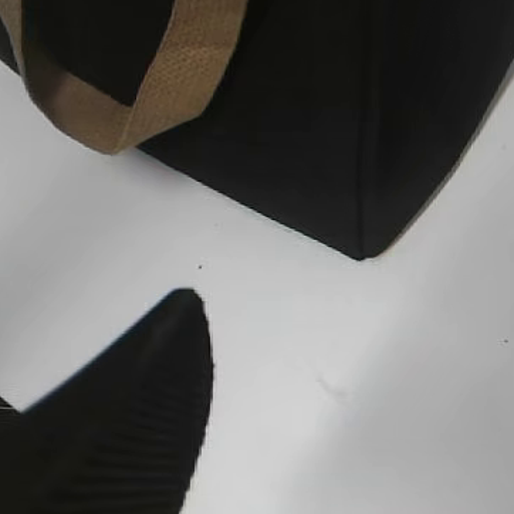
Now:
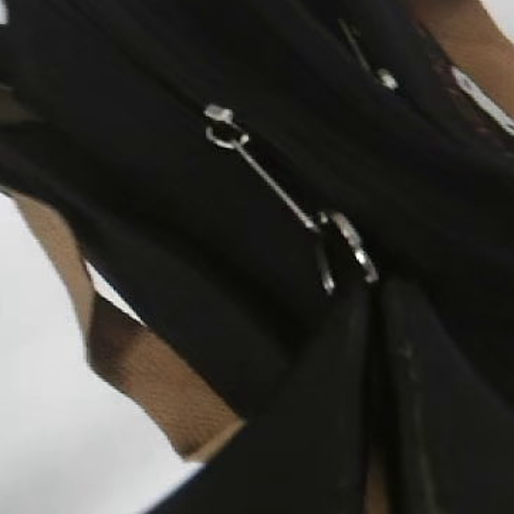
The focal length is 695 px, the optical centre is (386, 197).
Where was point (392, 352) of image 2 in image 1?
on the gripper
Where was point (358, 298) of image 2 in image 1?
on the gripper
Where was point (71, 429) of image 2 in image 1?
out of view
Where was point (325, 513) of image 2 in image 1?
on the gripper
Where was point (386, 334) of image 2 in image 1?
on the gripper
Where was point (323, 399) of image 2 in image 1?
on the gripper
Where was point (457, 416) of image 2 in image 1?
on the gripper
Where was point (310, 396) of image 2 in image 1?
on the gripper
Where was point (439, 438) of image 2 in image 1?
on the gripper
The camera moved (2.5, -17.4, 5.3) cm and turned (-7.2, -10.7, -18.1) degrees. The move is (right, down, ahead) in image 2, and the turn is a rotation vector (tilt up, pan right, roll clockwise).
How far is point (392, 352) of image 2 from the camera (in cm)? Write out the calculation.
Same point in image 1: it moves with the camera, so can't triangulate
Estimated depth ~ 9.7 cm
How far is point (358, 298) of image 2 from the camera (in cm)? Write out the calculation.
Same point in image 1: it moves with the camera, so can't triangulate
Estimated depth ~ 11.1 cm
